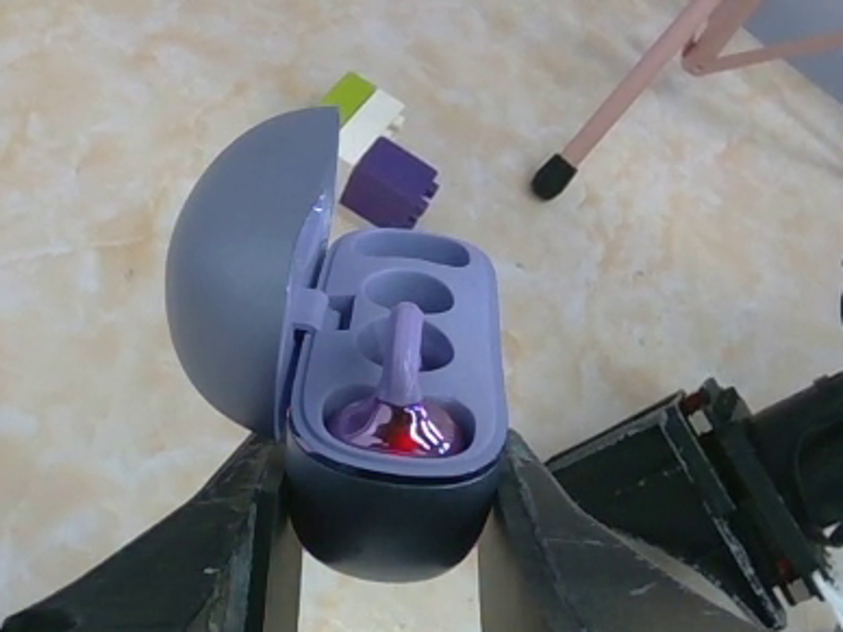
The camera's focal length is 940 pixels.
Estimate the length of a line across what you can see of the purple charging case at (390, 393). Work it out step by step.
True size ≈ 5.7 cm
Opposite edges: (224, 151), (482, 527)
Size in pixels = √((482 - 224)² + (527 - 151)²) = 456 px
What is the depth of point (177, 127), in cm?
52.5
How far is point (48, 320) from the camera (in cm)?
43.7
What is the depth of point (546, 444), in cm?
48.9
